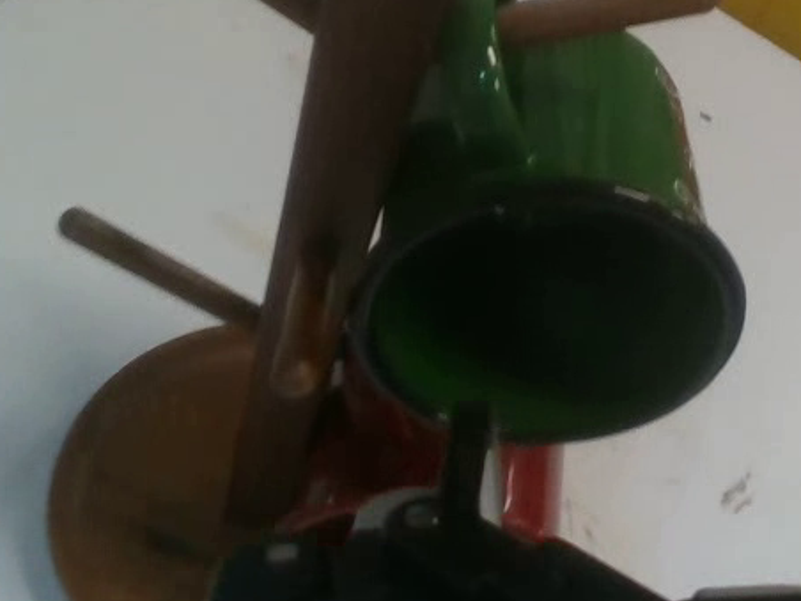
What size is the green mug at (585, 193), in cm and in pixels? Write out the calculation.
Real size ~ 10.4 cm
Edge pixels: (508, 439), (634, 38)
Size in pixels = sqrt((634 - 508)**2 + (439 - 38)**2) = 420 px
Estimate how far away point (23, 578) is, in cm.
39.4
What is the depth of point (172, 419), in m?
0.425
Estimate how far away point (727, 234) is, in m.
0.595
